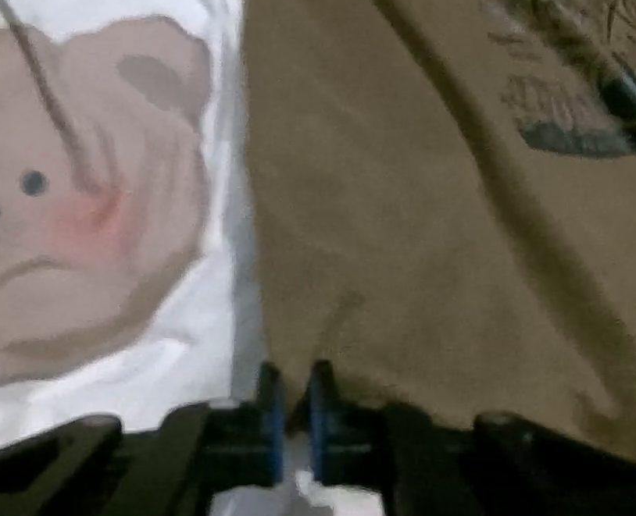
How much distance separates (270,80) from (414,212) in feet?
0.267

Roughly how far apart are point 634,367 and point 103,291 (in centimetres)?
22.3

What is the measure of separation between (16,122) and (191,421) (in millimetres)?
172

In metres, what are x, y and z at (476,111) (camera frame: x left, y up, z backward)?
(-0.073, 0.066, -0.254)

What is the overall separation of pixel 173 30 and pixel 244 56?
0.114 feet

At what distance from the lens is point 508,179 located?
0.247m

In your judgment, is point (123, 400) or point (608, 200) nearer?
point (123, 400)

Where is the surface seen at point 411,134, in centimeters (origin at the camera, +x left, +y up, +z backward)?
(-4.0, 5.2, -24.3)

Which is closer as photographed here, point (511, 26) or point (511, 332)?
point (511, 332)

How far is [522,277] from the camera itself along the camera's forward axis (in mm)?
235

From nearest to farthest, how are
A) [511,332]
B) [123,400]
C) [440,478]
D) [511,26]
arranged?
[440,478] < [123,400] < [511,332] < [511,26]

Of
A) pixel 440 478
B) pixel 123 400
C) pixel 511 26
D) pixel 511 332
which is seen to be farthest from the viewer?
pixel 511 26

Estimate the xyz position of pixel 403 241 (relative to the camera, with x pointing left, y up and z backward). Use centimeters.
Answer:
(-3.3, 0.6, -22.3)

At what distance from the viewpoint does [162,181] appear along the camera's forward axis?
0.706 ft

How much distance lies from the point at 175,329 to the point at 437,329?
97mm

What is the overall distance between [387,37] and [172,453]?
227mm

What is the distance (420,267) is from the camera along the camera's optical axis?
221 millimetres

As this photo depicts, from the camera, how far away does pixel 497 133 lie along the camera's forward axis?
25.2 cm

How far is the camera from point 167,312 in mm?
201

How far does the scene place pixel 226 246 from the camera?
0.699 feet

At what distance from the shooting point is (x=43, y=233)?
200 millimetres

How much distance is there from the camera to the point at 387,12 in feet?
0.877
